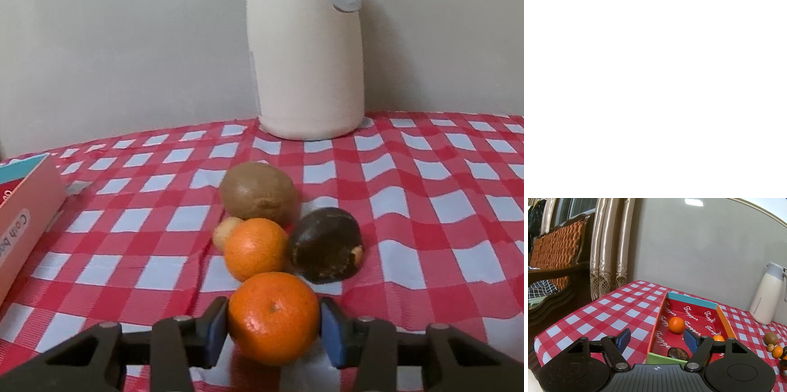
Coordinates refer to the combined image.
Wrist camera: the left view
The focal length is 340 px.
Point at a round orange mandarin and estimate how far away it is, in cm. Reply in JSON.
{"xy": [275, 317], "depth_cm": 11.9}
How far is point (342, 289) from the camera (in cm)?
18.6
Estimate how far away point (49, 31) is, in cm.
41.1
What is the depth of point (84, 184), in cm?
34.6
